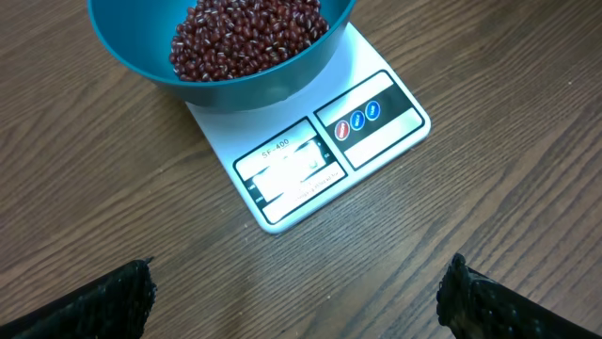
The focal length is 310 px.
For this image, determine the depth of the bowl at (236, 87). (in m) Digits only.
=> 0.159
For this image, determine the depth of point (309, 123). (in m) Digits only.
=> 0.234
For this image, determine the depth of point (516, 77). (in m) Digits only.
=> 0.256
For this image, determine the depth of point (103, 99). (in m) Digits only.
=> 0.278
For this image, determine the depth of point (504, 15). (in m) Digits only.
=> 0.276
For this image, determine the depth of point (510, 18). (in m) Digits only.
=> 0.275
